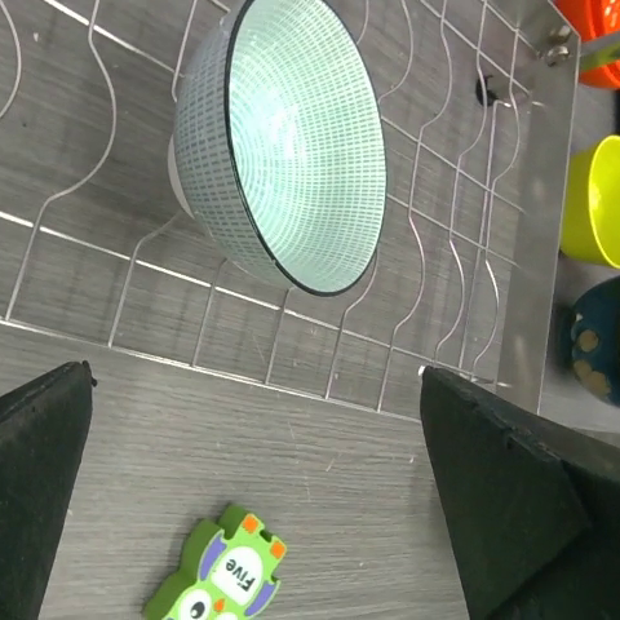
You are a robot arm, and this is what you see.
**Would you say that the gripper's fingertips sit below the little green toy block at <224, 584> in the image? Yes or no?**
no

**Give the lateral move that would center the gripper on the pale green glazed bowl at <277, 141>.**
9mm to the right

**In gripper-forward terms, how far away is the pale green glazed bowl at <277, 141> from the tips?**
128mm

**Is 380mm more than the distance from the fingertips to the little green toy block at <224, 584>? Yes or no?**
yes

